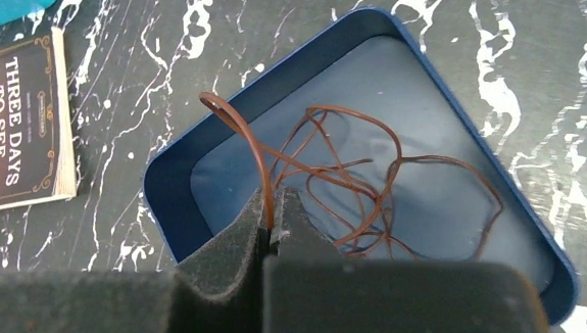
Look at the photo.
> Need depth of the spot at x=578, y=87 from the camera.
9.7 inches.
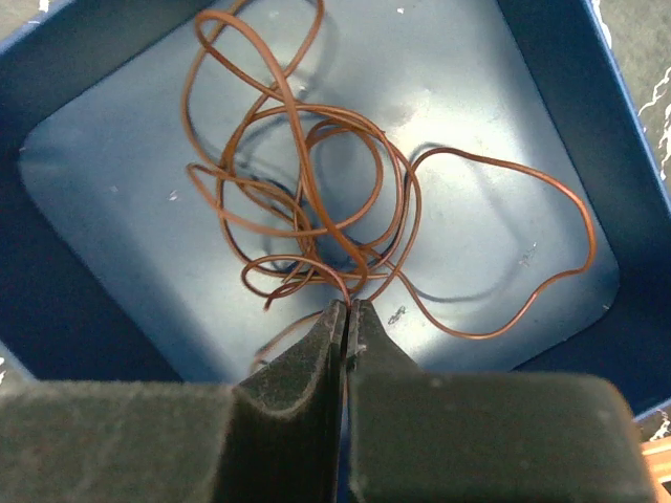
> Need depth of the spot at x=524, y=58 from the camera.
6.3 inches.
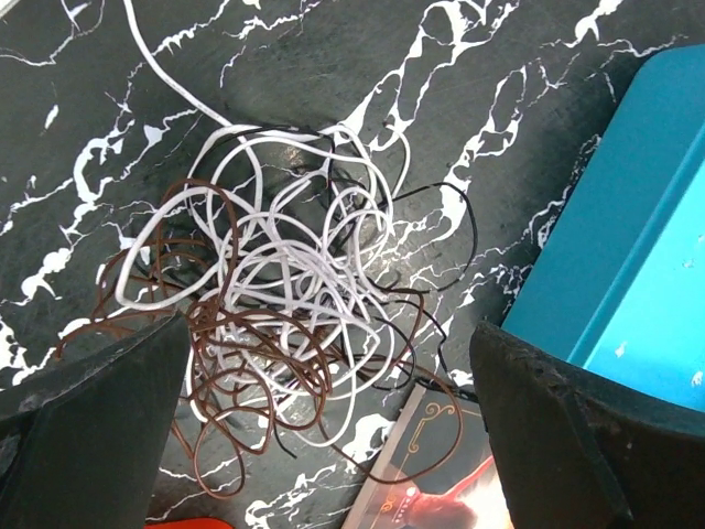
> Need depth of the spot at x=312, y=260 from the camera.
8.5 inches.
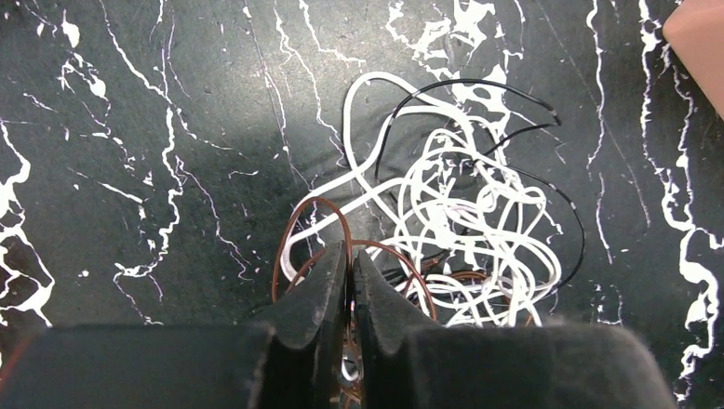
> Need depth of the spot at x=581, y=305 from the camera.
9.1 inches.
